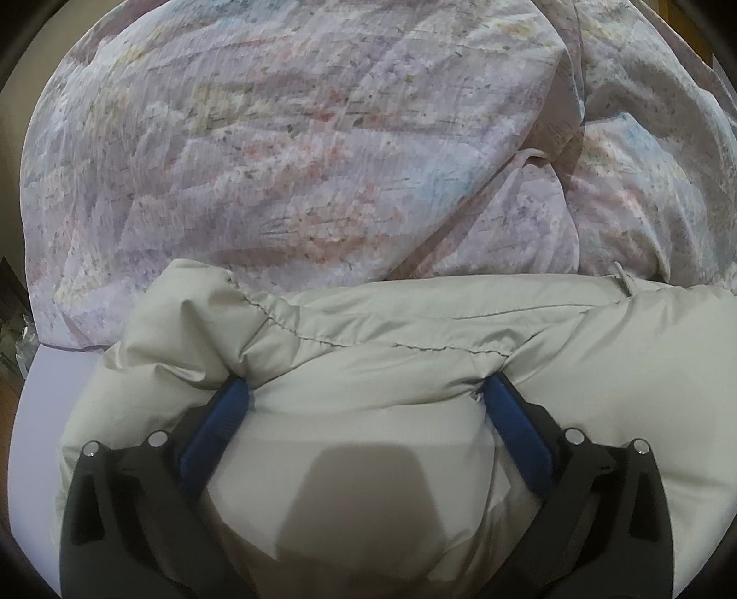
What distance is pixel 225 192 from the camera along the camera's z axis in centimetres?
12.4

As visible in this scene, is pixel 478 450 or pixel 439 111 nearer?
pixel 478 450

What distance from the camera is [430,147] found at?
12.3cm

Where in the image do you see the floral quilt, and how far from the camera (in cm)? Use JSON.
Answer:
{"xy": [277, 138], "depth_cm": 11.5}

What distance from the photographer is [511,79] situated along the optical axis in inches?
4.16

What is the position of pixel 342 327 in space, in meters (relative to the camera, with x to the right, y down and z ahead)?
(-0.010, 0.011, 0.114)

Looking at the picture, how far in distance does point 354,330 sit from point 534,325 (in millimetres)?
81

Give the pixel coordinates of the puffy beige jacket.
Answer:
[415,323]

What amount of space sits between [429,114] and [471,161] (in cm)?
3.3

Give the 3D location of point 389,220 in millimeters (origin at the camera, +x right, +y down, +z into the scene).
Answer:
(11, -38, 133)

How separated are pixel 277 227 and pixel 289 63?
87 mm

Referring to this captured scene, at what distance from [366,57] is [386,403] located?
0.160 meters

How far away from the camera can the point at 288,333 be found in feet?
0.370

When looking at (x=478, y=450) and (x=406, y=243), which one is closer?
(x=478, y=450)

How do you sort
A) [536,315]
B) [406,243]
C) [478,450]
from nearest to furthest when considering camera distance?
[478,450], [536,315], [406,243]

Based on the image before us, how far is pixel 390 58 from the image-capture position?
10.4 centimetres

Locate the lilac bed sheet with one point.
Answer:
[32,415]

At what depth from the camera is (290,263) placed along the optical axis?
145mm

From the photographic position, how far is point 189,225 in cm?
13.3

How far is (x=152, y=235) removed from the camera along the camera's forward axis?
13.5 centimetres
